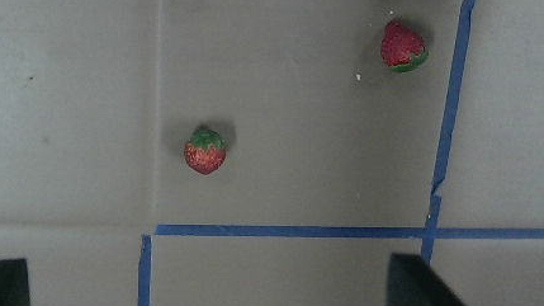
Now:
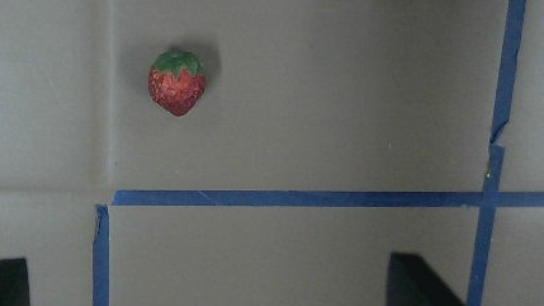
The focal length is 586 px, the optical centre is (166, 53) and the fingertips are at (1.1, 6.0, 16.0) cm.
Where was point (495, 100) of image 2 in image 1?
[435, 164]
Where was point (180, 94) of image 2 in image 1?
[208, 163]
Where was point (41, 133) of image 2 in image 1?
[103, 184]
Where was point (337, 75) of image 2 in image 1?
[321, 145]
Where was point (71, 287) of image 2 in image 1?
[121, 292]
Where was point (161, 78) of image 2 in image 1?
[194, 151]
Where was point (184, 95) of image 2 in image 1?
[211, 164]
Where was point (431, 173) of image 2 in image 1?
[388, 214]
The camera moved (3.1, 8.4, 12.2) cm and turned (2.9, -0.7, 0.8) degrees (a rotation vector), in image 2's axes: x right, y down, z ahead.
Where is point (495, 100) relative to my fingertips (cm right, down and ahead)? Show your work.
Same point in image 1: (435, 164)
Lens distortion: small
Corrected for the turn = (435, 164) rotated by (-2.9, 0.7, -0.8) degrees = (448, 192)
Disparity in y = 192 − 100 = 92 px
Pixels from centre = 192 − 53 = 139 px
Depth = (focal length × move down − pixels from centre × move ahead) ÷ disparity = (586 × 8.4 − 139 × 12.2) ÷ 92 = (4922.4 − 1695.8) ÷ 92 = 3226.6 ÷ 92 = 35.1 cm
Right of the camera = (x − centre x) × depth ÷ focal length = (495 − 166) × 35.1 ÷ 586 = 19.7 cm
Down from the camera = (y − centre y) × depth ÷ focal length = (100 − 53) × 35.1 ÷ 586 = 2.8 cm
From the fingertips = (right, down, depth) − fingertips = (19.7, 2.8, 35.1) − (1.1, 6.0, 16.0) = (18.6, -3.2, 19.1) cm
Between the fingers? no
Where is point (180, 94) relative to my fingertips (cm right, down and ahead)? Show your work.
Same point in image 1: (208, 163)
Lens distortion: small
Corrected for the turn = (208, 163) rotated by (-2.9, 0.7, -0.8) degrees = (217, 193)
Disparity in y = 193 − 94 = 99 px
Pixels from centre = 193 − 53 = 140 px
Depth = (focal length × move down − pixels from centre × move ahead) ÷ disparity = (586 × 8.4 − 140 × 12.2) ÷ 99 = (4922.4 − 1708) ÷ 99 = 3214.4 ÷ 99 = 32.5 cm
Right of the camera = (x − centre x) × depth ÷ focal length = (180 − 166) × 32.5 ÷ 586 = 0.8 cm
Down from the camera = (y − centre y) × depth ÷ focal length = (94 − 53) × 32.5 ÷ 586 = 2.3 cm
From the fingertips = (right, down, depth) − fingertips = (0.8, 2.3, 32.5) − (1.1, 6.0, 16.0) = (-0.3, -3.7, 16.5) cm
Between the fingers? no
